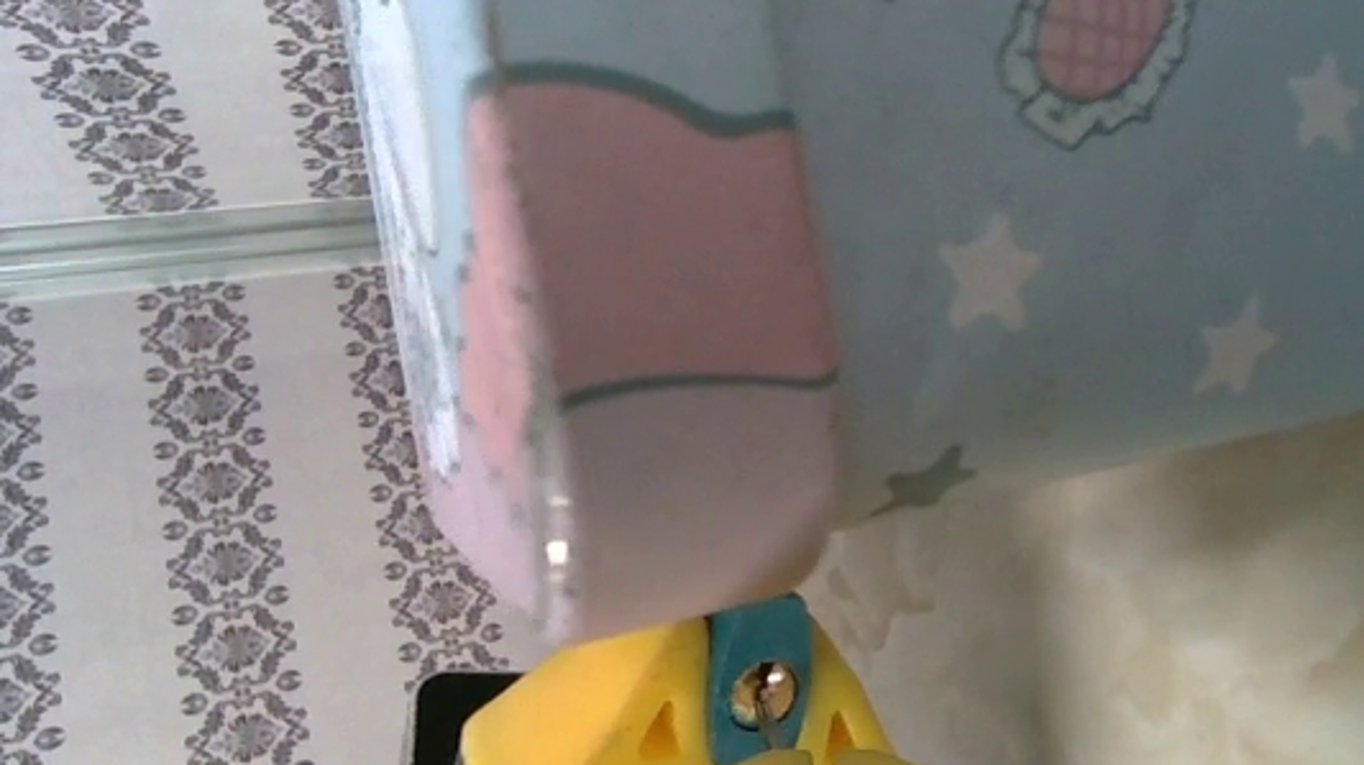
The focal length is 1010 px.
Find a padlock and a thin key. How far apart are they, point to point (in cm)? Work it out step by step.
Padlock: at (761, 640), depth ≈ 11.2 cm
Thin key: at (769, 722), depth ≈ 11.3 cm
Difference in the image plane ≈ 0.9 cm
Depth difference = 11.3 - 11.2 = 0.1 cm
Straight-line distance = sqrt(difference in the image plane^2 + depth difference^2) = sqrt(0.9^2 + 0.1^2) = 0.9 cm
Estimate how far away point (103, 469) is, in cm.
68.5
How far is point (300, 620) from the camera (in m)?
0.688
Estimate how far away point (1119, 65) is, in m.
0.064
